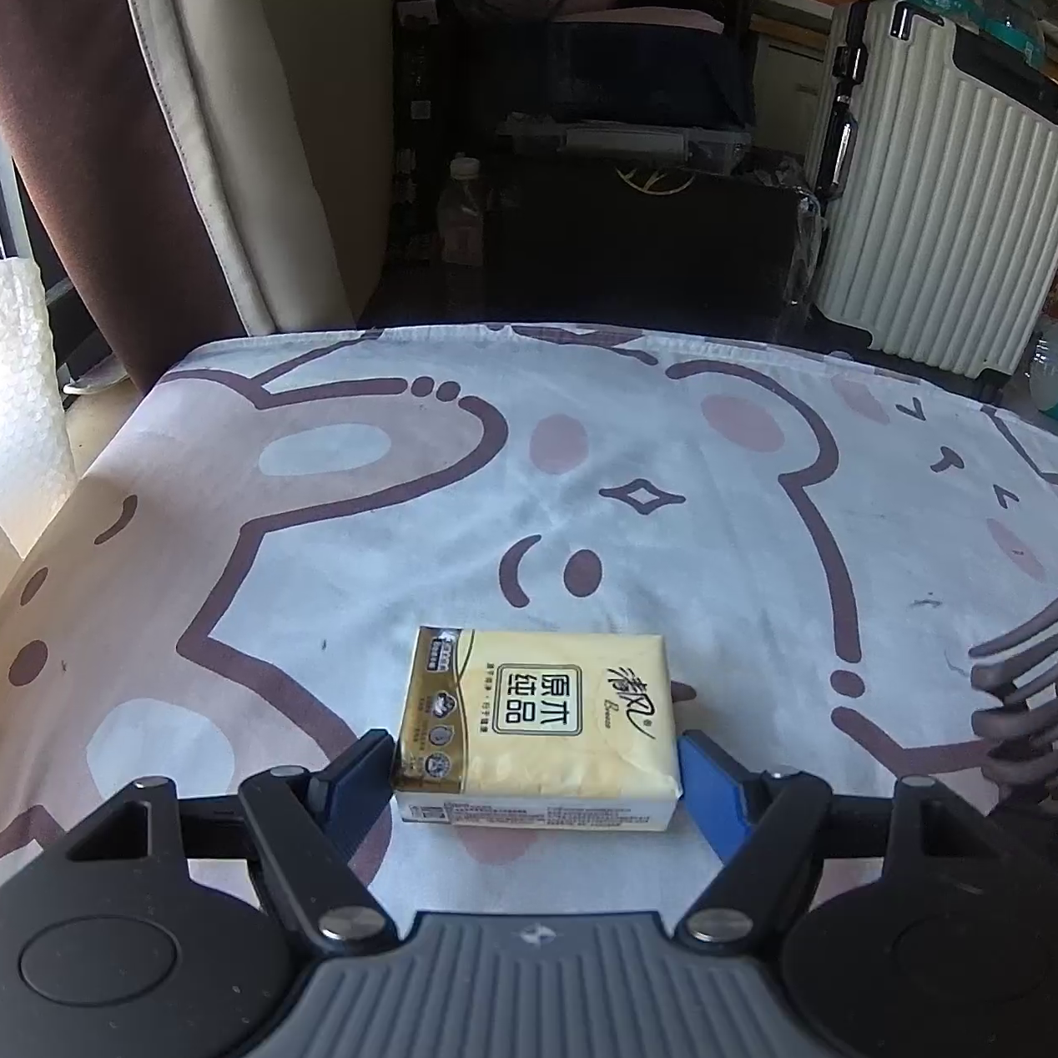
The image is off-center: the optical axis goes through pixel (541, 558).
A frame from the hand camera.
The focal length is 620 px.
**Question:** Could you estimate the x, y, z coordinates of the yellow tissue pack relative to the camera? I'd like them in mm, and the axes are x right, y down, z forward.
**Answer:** (-4, 31, 150)

